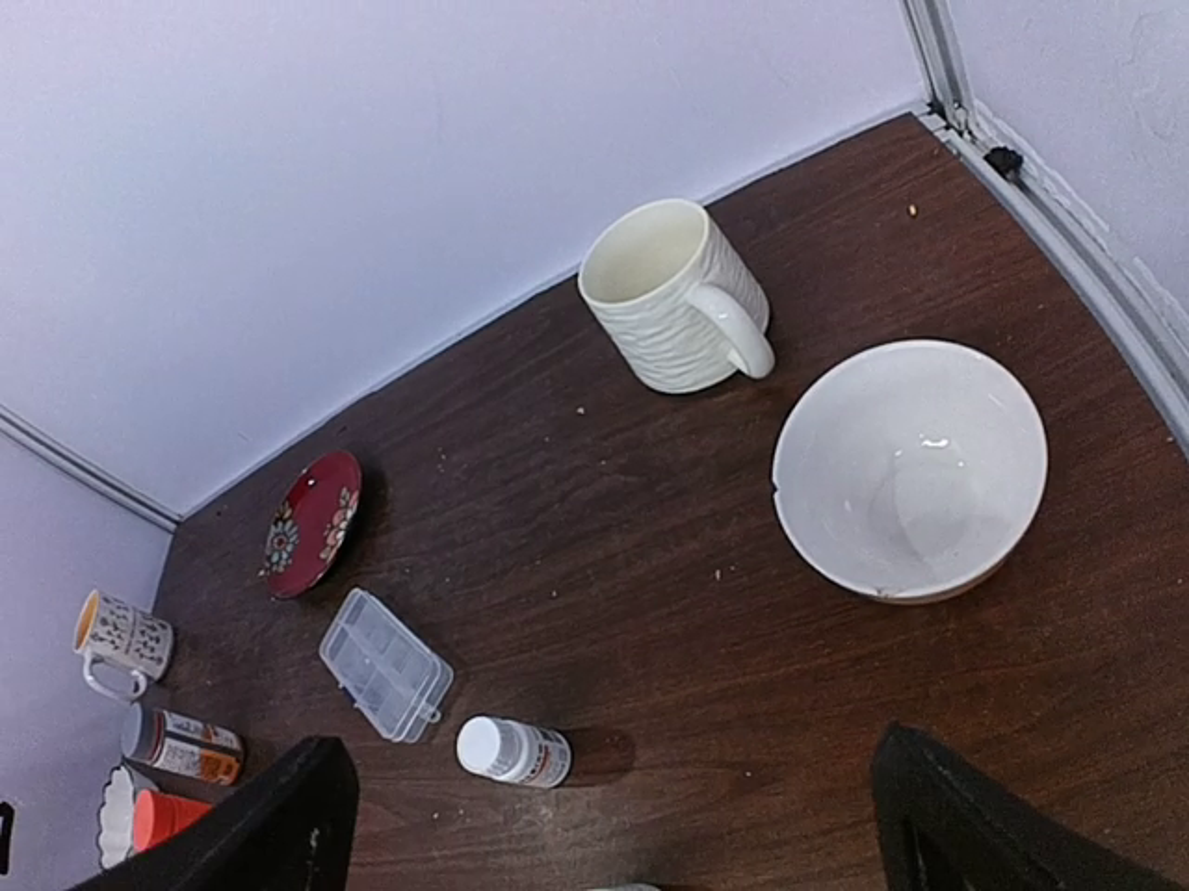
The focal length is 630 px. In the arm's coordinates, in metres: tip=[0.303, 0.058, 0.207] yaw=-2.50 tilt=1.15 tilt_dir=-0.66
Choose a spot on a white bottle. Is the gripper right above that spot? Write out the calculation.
White bottle: pixel (502, 750)
Going straight down, the gripper lands at: (855, 808)
Offset right in the picture ≈ -0.148 m
Offset up in the picture ≈ 0.039 m
Picture right, in the arm's axes = (cos(yaw), sin(yaw)) = (cos(-2.50), sin(-2.50)) = (-0.801, -0.598)
Picture up, in the arm's axes = (-sin(yaw), cos(yaw)) = (0.598, -0.801)
Move = offset right * picture right + offset up * picture up = -0.148 * (-0.801, -0.598) + 0.039 * (0.598, -0.801) = (0.142, 0.057) m
Target = tip + move = (0.303, 0.058) + (0.142, 0.057) = (0.445, 0.115) m
Distance to move = sqrt(0.142^2 + 0.057^2) = 0.153 m
Lined up (within 0.02 m)? 0.153 >= 0.02, so no
